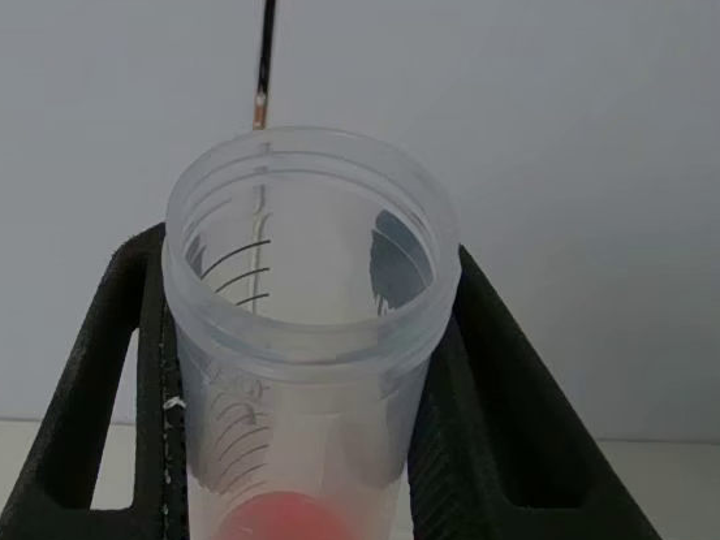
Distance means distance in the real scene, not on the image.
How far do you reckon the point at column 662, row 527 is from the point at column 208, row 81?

10 in

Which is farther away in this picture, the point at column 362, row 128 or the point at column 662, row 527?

the point at column 662, row 527

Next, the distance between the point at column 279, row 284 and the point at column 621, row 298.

9 in

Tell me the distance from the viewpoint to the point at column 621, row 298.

13 in

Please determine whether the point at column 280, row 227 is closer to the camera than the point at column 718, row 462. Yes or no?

yes

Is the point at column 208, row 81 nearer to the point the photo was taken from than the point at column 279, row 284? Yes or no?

no

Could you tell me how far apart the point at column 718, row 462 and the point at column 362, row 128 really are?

9 in

